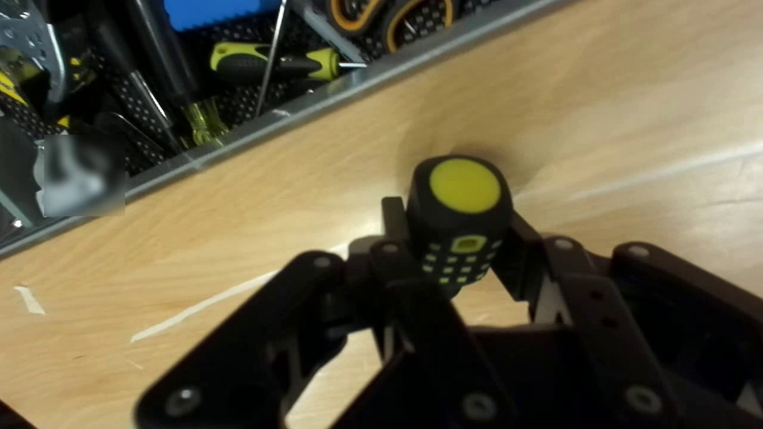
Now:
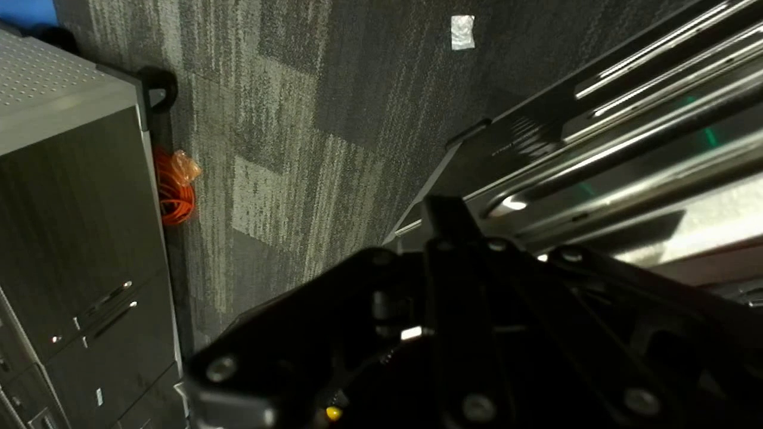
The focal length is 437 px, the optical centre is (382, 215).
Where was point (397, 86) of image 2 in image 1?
out of view
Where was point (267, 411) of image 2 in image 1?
on the gripper
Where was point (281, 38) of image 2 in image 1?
out of view
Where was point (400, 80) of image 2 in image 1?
out of view
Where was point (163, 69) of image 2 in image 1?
out of view
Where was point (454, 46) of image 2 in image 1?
out of view
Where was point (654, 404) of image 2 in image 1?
on the gripper
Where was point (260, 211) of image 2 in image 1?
hidden
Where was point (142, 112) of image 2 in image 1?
out of view
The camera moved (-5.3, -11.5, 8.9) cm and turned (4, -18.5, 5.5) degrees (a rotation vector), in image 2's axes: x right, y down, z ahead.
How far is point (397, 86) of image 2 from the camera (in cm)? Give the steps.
In image 1: out of view, so can't triangulate
Estimated depth ≈ 104.9 cm
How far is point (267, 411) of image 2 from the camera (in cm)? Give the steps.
In image 1: it moves with the camera, so can't triangulate
Estimated depth ≈ 7.5 cm
